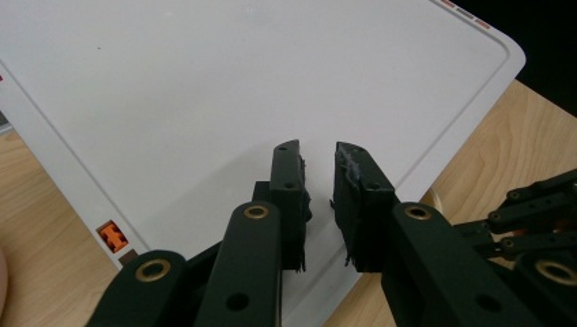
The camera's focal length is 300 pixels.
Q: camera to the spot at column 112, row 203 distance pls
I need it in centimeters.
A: Around 9.5 centimeters
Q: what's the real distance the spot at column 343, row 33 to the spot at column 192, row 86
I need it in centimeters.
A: Around 9.2 centimeters
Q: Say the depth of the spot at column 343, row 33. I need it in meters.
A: Around 0.167 meters
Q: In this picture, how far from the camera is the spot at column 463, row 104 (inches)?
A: Around 5.9 inches
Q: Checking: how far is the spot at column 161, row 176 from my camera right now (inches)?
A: Around 4.1 inches
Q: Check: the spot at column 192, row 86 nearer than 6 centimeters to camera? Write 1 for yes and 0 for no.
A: 0
